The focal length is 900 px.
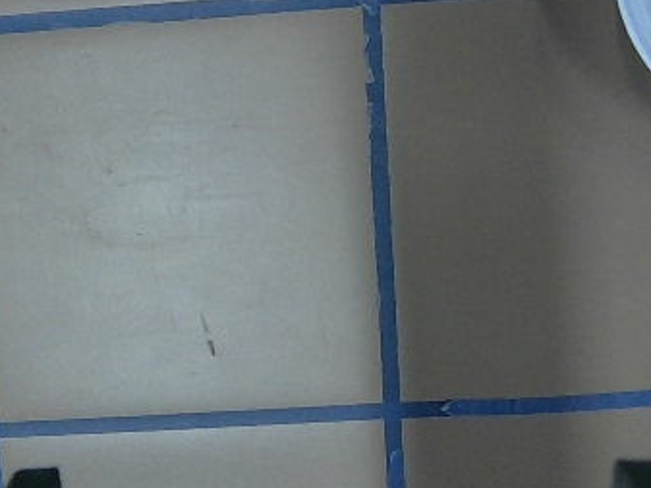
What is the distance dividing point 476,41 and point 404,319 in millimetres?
161

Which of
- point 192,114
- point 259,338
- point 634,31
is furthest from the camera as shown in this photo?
point 259,338

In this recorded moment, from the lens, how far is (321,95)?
0.486 meters

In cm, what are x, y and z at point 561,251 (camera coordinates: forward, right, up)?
(51.3, 13.1, -0.4)

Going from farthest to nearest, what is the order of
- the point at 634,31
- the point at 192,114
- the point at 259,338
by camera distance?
the point at 259,338 → the point at 192,114 → the point at 634,31

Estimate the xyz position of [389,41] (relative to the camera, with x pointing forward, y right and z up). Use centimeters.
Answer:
(47.9, 3.4, 10.9)

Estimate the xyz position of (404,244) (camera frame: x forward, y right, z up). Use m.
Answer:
(0.510, 0.044, 0.000)

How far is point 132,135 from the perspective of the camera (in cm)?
49.0

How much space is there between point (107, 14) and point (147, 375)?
0.688ft

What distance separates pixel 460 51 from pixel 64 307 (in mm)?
267

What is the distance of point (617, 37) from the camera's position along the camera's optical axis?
483mm

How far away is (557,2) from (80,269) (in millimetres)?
302

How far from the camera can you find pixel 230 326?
20.52 inches

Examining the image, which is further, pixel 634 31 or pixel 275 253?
pixel 275 253

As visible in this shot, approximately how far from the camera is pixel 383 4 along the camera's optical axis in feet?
1.555

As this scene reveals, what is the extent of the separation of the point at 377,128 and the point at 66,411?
0.248m

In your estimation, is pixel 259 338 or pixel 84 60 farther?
pixel 259 338

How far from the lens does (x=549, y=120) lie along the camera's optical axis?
49.3cm

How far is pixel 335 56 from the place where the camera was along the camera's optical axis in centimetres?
48.1

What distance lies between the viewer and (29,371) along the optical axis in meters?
0.527

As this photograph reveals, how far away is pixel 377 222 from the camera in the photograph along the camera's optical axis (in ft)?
1.661

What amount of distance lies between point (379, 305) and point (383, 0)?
171 mm
